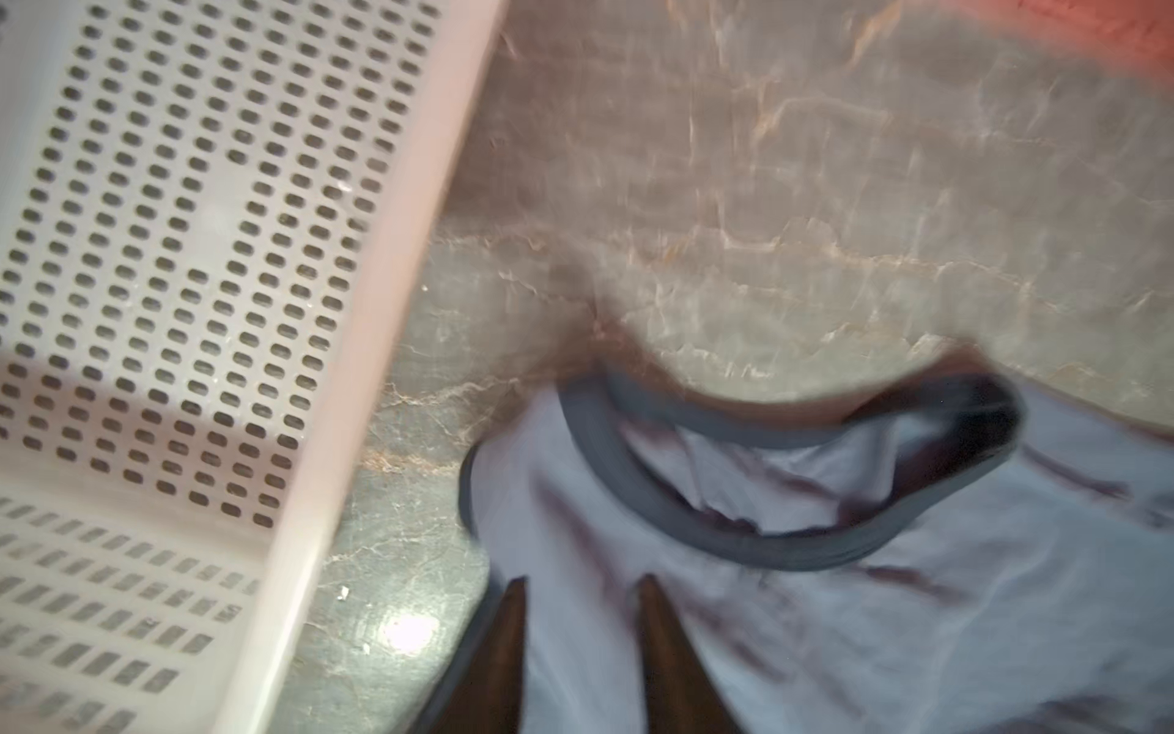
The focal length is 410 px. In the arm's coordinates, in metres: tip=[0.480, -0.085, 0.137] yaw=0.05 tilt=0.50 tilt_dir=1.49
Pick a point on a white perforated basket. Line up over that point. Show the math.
White perforated basket: pixel (230, 144)
Spot straight below the gripper: (568, 474)
Gap right in the picture ≈ -0.162 m
Gap up in the picture ≈ 0.153 m
Picture right, in the arm's axes = (cos(yaw), sin(yaw)) = (cos(0.05), sin(0.05)) = (0.999, 0.050)
Picture up, in the arm's axes = (-sin(yaw), cos(yaw)) = (-0.050, 0.999)
Move = gap right × picture right + gap up × picture up = -0.162 × (0.999, 0.050) + 0.153 × (-0.050, 0.999) = (-0.169, 0.145) m
New position = tip + move = (0.480, -0.085) + (-0.169, 0.145) = (0.311, 0.060) m
Length of the move = √((-0.169)² + 0.145²) = 0.223 m
Lined up already (within 0.02 m)? 0.223 ≥ 0.02, so no
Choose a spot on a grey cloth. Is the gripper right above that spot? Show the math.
Grey cloth: pixel (1000, 620)
Spot straight below the gripper: (568, 474)
Gap right in the picture ≈ 0.235 m
Gap up in the picture ≈ -0.080 m
Picture right, in the arm's axes = (cos(yaw), sin(yaw)) = (cos(0.05), sin(0.05)) = (0.999, 0.050)
Picture up, in the arm's axes = (-sin(yaw), cos(yaw)) = (-0.050, 0.999)
Move = gap right × picture right + gap up × picture up = 0.235 × (0.999, 0.050) + (-0.080) × (-0.050, 0.999) = (0.239, -0.068) m
New position = tip + move = (0.480, -0.085) + (0.239, -0.068) = (0.719, -0.153) m
Length of the move = √(0.239² + (-0.068)²) = 0.248 m
Lined up (within 0.02 m)? 0.248 ≥ 0.02, so no
